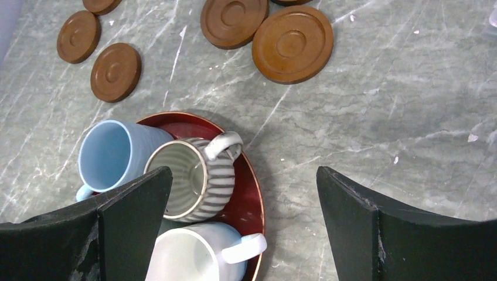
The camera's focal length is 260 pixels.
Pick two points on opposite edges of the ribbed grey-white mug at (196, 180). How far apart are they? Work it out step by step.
Real size ~ 9.4 cm
Edge pixels: (190, 137), (202, 220)
Size in the image = sqrt((202 - 190)**2 + (220 - 137)**2) = 84 px
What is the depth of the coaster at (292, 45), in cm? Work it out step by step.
Real size ~ 10.8 cm
Edge pixels: (252, 45), (332, 45)
Size in the image = 332 - 252 = 80 px
Distance from the camera = focal length * real size / size in the image = 260 * 10.8 / 80 = 35.1 cm
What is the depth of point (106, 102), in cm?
45.4
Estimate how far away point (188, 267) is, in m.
0.294
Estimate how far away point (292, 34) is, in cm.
34.4
